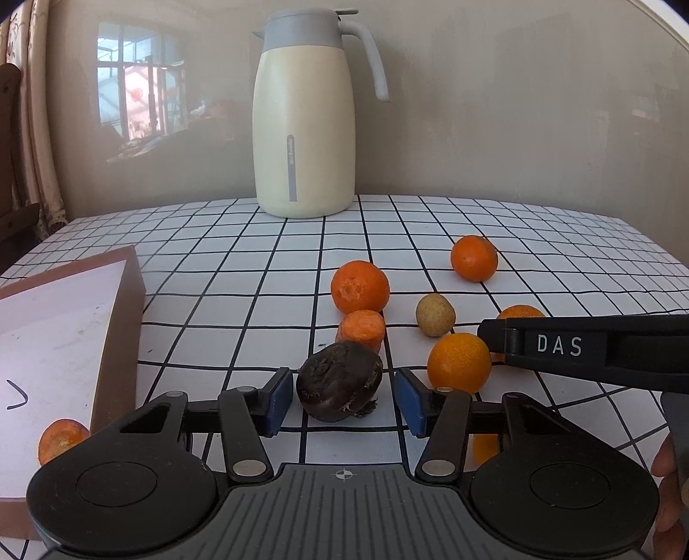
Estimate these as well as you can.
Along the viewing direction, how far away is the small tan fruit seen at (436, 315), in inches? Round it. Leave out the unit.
8
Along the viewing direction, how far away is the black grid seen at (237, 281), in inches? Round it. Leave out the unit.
10
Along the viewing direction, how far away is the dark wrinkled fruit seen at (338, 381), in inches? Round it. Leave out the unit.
5
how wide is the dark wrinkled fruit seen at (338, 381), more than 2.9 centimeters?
Yes.
